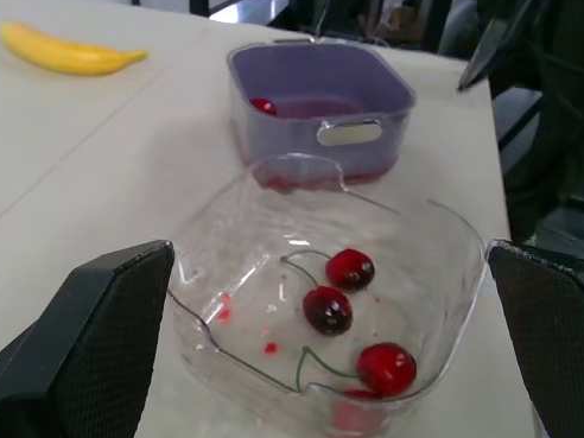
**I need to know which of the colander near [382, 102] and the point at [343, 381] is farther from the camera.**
The colander near [382, 102]

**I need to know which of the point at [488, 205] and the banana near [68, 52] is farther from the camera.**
The banana near [68, 52]

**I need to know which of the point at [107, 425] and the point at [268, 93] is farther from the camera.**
The point at [268, 93]

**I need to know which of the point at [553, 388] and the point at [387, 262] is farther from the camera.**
The point at [387, 262]

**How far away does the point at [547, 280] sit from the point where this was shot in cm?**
8.0 cm

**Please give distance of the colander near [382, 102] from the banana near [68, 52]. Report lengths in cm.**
35.4 cm

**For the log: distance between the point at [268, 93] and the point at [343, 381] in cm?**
31.1 cm

